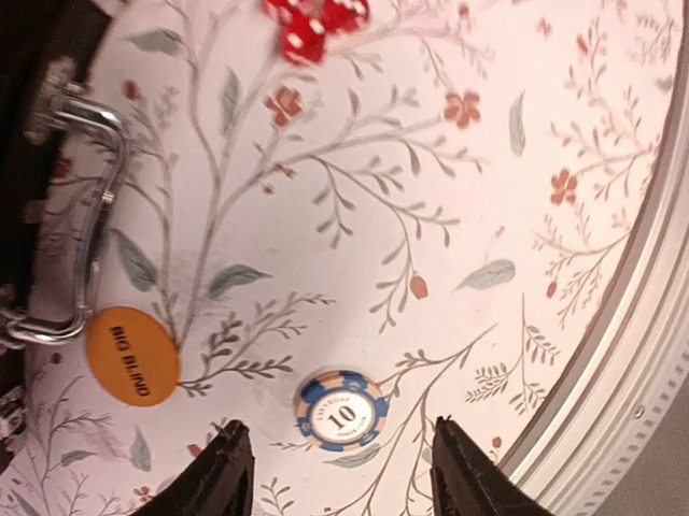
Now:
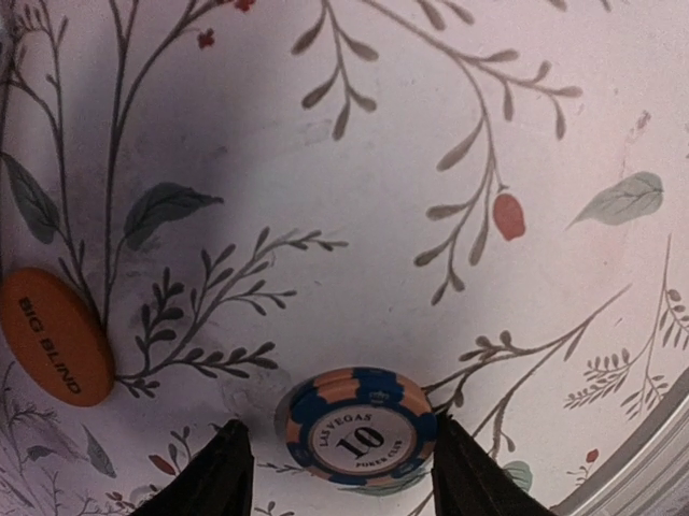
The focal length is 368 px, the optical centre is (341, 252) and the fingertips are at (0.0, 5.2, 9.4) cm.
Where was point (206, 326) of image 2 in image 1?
[252, 346]
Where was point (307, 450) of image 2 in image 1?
[309, 423]
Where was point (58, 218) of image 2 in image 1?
[157, 277]
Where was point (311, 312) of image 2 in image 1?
[314, 337]
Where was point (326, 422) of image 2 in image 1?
[323, 402]
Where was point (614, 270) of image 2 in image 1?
[485, 314]
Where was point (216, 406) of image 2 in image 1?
[249, 400]
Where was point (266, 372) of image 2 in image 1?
[285, 374]
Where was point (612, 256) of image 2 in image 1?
[482, 306]
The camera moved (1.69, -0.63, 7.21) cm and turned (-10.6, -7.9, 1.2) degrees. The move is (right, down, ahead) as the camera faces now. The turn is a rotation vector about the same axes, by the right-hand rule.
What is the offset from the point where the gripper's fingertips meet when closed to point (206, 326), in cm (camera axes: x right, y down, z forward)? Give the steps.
Match in image 1: (252, 346)
Lens distortion: small
Without the rotation = (252, 346) rotated by (10.6, 7.9, -1.2) degrees = (307, 276)
Parallax in x = 307 − 206 = 101 px
Pixels from centre = 307 − 341 = -34 px
Depth = (focal length × move right − pixels from centre × move ahead) ÷ parallax = (368 × 1.69 − (-34) × 7.21) ÷ 101 = (621.92 − (-245.14)) ÷ 101 = 867.06 ÷ 101 = 8.6 cm
Right of the camera ≈ -3.4 cm
Down from the camera ≈ 1.8 cm
Offset = (right, down, depth) − fingertips = (-3.4, 1.8, 8.6) − (0.0, 5.2, 9.4) = (-3.4, -3.4, -0.8) cm
Between the fingers? no
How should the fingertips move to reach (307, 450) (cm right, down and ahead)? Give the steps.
Match in image 1: (309, 423)
Lens distortion: noticeable, but triangulation still works here
Without the rotation = (309, 423) rotated by (10.6, 7.9, -1.2) degrees = (363, 346)
Parallax in y = 346 − 450 = -104 px
Pixels from centre = 346 − 252 = 94 px
Depth = (focal length × move down − pixels from centre × move ahead) ÷ parallax = (368 × (-0.63) − 94 × 7.21) ÷ (-104) = (-231.84 − 677.74) ÷ (-104) = -909.58 ÷ (-104) = 8.7 cm
Right of the camera ≈ -0.9 cm
Down from the camera ≈ 5.3 cm
Offset = (right, down, depth) − fingertips = (-0.9, 5.3, 8.7) − (0.0, 5.2, 9.4) = (-0.9, 0.1, -0.7) cm
Between the fingers? yes
